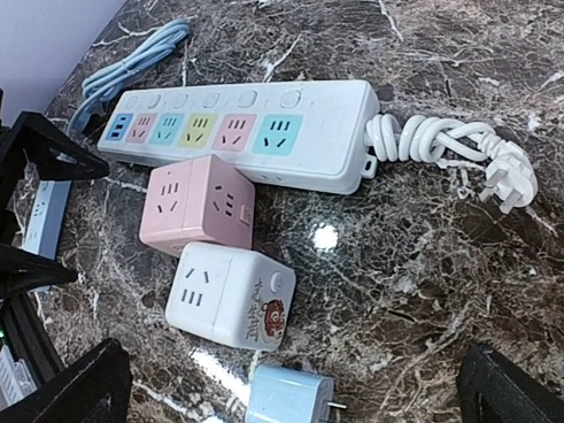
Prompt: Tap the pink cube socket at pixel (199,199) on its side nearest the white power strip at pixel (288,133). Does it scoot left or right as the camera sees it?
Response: Left.

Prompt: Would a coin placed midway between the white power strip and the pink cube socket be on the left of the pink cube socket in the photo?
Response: No.

